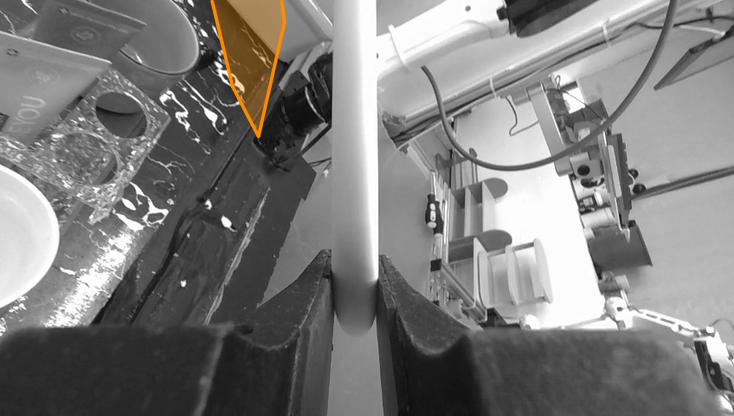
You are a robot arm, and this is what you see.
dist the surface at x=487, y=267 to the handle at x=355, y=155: 253 cm
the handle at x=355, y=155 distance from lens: 12 cm
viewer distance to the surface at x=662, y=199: 247 cm
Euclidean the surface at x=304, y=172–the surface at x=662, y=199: 283 cm
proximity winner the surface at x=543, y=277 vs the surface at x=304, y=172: The surface at x=304, y=172
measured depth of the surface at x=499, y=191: 287 cm
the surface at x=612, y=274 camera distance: 228 cm
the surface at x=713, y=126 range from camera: 255 cm
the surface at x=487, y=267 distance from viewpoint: 247 cm
